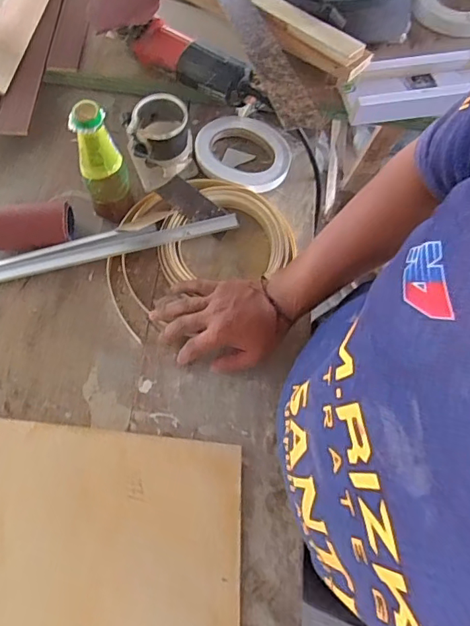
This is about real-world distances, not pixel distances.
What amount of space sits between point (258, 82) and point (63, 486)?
538mm

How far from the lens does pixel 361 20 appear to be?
637mm

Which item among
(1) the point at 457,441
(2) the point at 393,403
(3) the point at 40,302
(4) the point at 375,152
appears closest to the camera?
(1) the point at 457,441

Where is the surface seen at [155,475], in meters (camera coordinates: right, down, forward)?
(-0.094, 0.166, 0.549)

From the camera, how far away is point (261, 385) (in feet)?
1.973

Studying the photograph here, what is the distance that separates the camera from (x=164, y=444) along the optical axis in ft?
1.830

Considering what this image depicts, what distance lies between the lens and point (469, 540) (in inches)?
10.31

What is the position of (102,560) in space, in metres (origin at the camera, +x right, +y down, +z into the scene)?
(-0.143, 0.242, 0.527)

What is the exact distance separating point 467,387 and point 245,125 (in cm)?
51.7

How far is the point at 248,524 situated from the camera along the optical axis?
1.845 feet

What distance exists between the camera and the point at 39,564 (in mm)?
516

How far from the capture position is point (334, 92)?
2.195 ft

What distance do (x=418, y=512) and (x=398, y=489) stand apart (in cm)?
1.6

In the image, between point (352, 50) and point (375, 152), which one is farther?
point (375, 152)

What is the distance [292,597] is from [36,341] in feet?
1.235

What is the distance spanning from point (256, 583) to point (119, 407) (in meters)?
0.215

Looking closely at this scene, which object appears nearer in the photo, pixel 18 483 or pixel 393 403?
pixel 393 403

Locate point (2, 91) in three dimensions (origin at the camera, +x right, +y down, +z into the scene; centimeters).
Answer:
(-35.1, -33.2, 60.6)

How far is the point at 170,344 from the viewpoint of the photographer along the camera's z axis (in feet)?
1.900

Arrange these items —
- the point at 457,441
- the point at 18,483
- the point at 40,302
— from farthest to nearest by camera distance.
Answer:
1. the point at 40,302
2. the point at 18,483
3. the point at 457,441

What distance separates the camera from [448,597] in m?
0.283

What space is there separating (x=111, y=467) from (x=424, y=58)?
65.6cm

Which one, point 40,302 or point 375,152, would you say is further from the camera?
point 375,152
